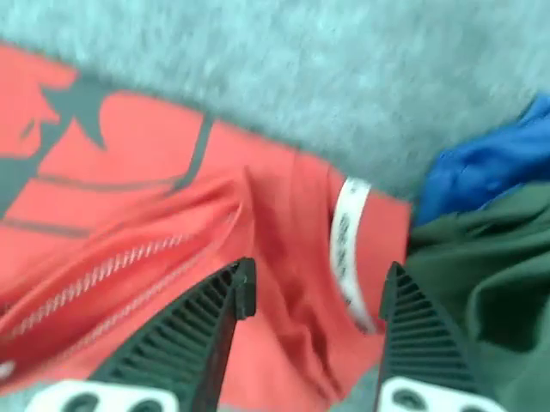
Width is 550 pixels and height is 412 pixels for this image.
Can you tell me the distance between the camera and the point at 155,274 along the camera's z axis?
6.04 inches

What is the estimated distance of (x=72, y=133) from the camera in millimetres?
159

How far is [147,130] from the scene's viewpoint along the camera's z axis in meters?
0.161

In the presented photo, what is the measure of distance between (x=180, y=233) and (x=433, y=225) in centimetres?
10.7

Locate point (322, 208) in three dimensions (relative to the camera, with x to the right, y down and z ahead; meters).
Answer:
(0.016, 0.001, 0.160)

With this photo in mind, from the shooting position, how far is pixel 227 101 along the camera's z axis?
16.8 cm

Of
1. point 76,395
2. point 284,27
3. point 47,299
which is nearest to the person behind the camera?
point 76,395

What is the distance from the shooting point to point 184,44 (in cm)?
16.4

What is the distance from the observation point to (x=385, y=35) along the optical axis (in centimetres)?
17.6

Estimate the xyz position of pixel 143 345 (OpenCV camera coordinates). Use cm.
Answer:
(-3.1, 3.1, 8.7)

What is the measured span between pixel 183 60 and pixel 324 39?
6.2cm

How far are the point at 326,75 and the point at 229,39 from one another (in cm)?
4.5

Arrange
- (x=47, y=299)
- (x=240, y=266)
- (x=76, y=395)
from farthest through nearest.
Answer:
(x=47, y=299), (x=240, y=266), (x=76, y=395)

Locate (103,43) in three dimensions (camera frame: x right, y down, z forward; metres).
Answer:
(-0.074, -0.067, 0.160)

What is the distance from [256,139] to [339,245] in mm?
57

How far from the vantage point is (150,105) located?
160 mm

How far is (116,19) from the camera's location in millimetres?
160

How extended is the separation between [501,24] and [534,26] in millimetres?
18

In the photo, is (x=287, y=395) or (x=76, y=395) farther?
(x=287, y=395)

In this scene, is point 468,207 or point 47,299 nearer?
point 47,299

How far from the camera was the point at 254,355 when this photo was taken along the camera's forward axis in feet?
0.497

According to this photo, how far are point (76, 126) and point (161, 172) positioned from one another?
0.126ft
